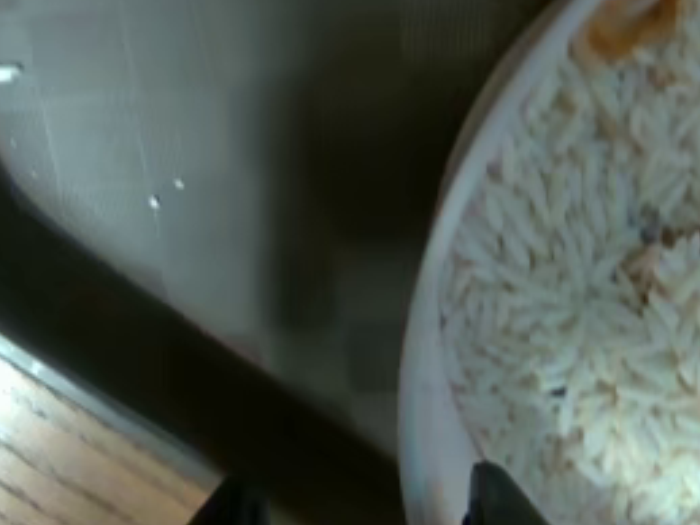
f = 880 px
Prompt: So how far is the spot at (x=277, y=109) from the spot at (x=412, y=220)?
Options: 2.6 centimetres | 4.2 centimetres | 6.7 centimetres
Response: 2.6 centimetres

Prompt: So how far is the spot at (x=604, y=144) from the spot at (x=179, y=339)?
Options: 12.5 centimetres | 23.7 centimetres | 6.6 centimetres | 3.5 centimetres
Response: 6.6 centimetres

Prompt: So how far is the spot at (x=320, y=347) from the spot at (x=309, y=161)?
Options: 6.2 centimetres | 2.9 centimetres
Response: 2.9 centimetres

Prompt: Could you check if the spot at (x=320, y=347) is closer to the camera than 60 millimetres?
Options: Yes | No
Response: No

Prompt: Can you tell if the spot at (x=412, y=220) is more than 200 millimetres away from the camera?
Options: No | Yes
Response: No

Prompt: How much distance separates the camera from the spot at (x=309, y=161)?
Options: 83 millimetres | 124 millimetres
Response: 124 millimetres

